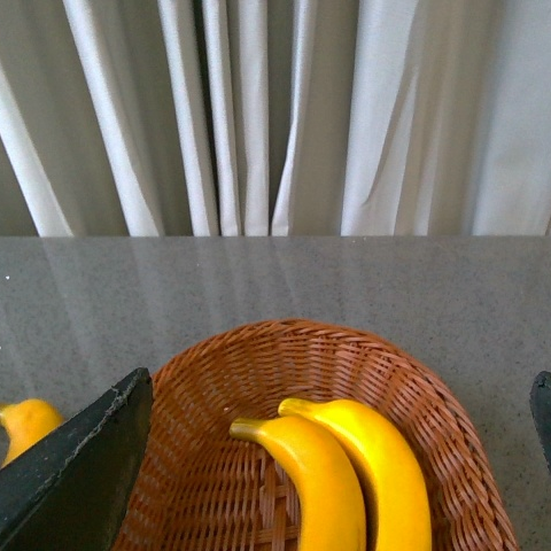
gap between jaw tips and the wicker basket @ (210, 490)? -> Roughly 26.4 centimeters.
